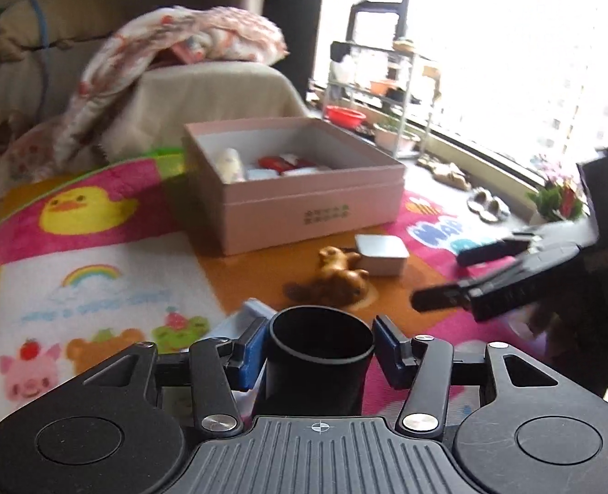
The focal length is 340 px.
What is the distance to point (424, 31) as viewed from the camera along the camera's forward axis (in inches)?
88.64

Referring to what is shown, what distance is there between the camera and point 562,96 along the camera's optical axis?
1680 millimetres

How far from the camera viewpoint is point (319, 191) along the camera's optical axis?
305 mm

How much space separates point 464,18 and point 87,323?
9.447ft

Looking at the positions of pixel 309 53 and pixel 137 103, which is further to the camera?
pixel 309 53

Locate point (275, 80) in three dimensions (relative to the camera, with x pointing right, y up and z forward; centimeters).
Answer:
(-5.0, 28.0, 52.6)

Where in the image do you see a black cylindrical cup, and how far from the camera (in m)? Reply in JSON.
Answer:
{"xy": [318, 374], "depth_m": 0.114}

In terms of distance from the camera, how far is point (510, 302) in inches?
7.00

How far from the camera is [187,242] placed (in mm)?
306

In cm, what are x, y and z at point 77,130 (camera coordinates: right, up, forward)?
(-36.8, 18.5, 44.1)

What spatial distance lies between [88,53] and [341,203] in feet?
3.265

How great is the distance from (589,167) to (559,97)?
7.885ft

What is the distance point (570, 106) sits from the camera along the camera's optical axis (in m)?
1.654

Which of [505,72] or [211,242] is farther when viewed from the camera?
[505,72]

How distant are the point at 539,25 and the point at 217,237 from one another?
103.30 inches

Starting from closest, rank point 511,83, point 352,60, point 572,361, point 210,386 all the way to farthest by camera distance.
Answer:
point 210,386
point 572,361
point 511,83
point 352,60

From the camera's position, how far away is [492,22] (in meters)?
1.835

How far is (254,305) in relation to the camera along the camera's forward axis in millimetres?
226
